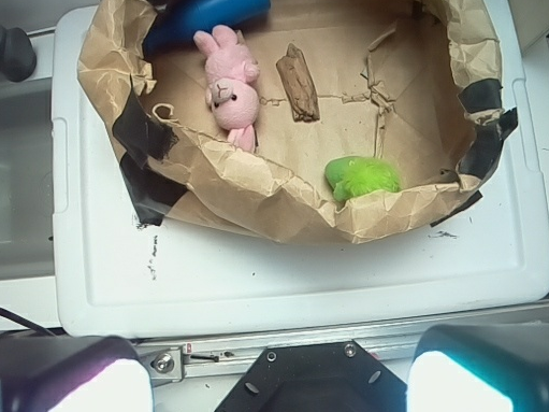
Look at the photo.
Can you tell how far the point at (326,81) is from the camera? 12 in
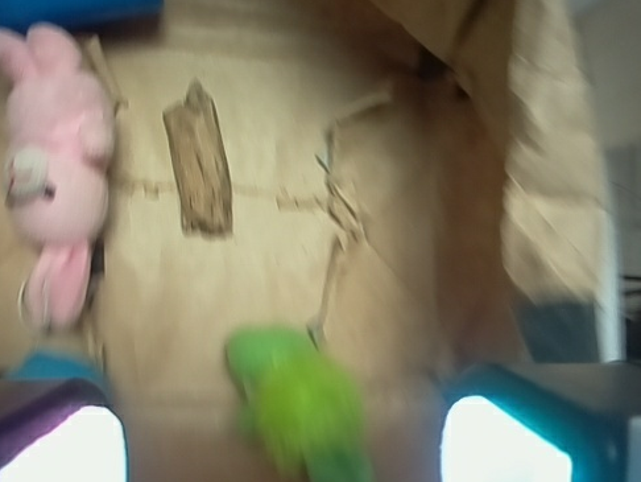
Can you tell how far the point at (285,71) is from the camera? 8 in
